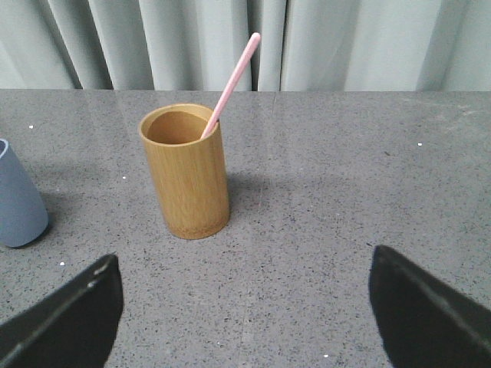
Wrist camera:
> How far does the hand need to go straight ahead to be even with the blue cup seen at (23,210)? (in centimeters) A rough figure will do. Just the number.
26
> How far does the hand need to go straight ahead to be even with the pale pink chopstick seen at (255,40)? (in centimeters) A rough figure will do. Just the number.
23
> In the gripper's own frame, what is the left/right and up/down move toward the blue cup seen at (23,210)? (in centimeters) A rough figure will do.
24 left; 10 down
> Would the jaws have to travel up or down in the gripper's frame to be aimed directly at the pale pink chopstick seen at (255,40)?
up
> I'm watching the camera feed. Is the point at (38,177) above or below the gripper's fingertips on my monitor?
Above
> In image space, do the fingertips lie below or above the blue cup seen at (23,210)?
Below
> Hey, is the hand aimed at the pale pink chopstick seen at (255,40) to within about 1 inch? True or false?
False
